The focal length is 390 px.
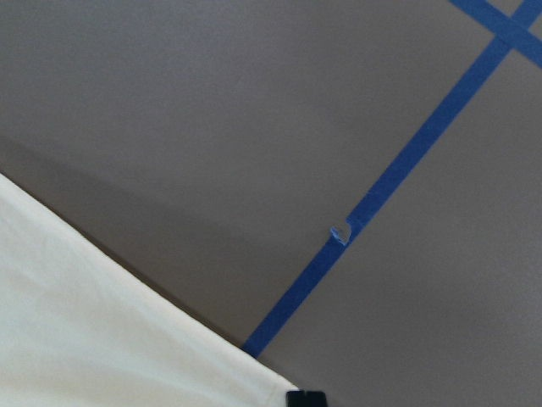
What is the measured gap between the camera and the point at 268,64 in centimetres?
20.3

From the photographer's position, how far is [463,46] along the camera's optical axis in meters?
0.190

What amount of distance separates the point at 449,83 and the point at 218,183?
0.126m

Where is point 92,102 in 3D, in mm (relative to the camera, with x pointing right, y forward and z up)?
(-100, 218, 56)

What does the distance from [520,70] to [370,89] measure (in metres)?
0.070

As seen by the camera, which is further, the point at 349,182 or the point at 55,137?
the point at 55,137

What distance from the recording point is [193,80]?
0.209 meters

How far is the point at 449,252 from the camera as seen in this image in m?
0.194

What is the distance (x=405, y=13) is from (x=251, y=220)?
0.129 metres

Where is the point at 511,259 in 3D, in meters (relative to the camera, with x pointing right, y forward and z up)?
(0.117, 0.190, -0.028)

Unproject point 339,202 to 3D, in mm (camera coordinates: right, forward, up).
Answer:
(34, 201, 0)

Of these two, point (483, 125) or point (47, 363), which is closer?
point (483, 125)

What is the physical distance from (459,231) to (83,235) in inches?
7.90

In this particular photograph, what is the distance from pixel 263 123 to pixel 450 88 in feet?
0.307

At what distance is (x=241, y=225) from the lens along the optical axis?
208 millimetres

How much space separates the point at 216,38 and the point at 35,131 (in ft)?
0.381

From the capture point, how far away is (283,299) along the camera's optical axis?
20.7 cm

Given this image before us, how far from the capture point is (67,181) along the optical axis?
0.727 ft

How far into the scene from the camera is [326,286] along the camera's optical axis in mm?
203

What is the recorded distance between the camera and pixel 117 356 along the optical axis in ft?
0.697
